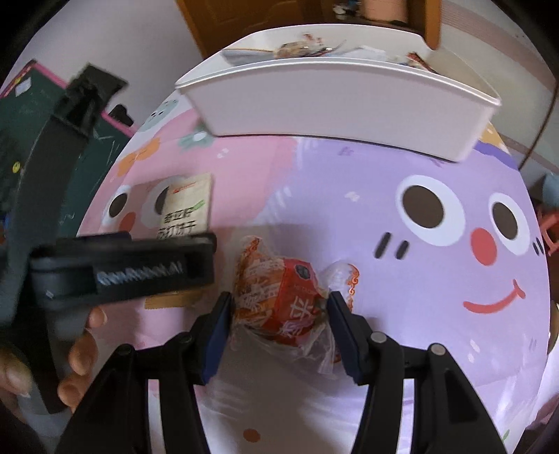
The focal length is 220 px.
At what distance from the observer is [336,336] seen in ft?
0.30

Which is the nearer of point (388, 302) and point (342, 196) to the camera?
point (388, 302)

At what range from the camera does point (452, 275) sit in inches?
4.48

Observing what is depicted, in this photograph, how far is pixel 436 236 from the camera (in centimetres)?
12.8

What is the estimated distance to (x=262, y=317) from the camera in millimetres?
88

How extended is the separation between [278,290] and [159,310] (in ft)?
0.41

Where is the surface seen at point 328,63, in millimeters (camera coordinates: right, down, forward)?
(35, -127, 111)

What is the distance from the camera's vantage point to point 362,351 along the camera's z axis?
2.66 inches

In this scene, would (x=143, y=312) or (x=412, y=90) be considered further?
(x=143, y=312)

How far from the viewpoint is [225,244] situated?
0.16 meters

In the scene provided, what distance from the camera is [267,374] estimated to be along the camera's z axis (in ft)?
0.39

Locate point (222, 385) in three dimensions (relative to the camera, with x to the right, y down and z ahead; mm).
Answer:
(-40, 100, 119)

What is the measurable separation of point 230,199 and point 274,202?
1.61 inches

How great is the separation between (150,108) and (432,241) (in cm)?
125.3

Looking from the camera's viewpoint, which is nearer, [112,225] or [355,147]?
[355,147]

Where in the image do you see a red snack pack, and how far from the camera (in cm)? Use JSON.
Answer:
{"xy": [279, 300], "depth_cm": 9.0}

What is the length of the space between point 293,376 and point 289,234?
0.10 meters

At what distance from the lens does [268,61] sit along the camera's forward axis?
0.12 meters
